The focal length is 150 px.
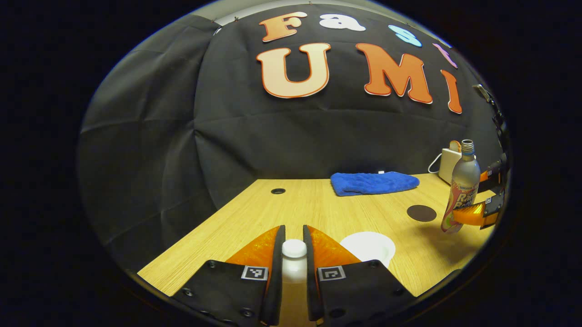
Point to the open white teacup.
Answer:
(368, 246)

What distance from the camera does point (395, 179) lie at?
459 millimetres

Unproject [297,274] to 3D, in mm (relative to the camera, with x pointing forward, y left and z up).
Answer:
(69, -4, -78)

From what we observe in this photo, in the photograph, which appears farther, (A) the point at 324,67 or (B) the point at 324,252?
(A) the point at 324,67

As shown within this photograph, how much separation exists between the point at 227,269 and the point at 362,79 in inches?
27.25

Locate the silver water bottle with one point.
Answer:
(461, 186)

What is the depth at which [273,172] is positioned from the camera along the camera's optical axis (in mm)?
659

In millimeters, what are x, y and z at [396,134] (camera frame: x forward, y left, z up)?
(486, -448, 158)

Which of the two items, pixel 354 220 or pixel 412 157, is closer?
pixel 354 220

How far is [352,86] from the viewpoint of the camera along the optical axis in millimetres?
466

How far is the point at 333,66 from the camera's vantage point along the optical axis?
447 millimetres

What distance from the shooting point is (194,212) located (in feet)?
1.882

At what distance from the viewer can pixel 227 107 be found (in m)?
0.580

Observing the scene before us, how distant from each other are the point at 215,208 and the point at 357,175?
30.12 inches

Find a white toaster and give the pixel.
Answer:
(450, 163)

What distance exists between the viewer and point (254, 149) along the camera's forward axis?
0.633m

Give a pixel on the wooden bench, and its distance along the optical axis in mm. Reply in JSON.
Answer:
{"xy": [254, 213], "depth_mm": 378}

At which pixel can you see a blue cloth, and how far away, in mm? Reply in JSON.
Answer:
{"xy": [373, 182], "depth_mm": 474}

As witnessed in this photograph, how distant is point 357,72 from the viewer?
16.99 inches

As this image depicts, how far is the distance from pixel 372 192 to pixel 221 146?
26.25 inches

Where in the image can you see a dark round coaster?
(422, 213)

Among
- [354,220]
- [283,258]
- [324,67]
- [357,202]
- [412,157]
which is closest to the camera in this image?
[283,258]

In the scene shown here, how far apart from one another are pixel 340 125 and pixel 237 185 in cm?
57.0
